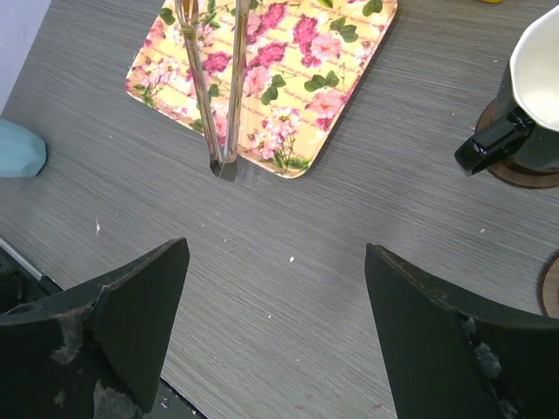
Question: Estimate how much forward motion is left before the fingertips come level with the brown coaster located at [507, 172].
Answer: 4.8 in

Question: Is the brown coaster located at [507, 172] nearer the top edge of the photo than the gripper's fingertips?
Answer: Yes

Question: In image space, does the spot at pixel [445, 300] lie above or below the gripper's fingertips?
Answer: Below

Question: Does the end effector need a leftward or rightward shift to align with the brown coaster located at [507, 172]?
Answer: Right

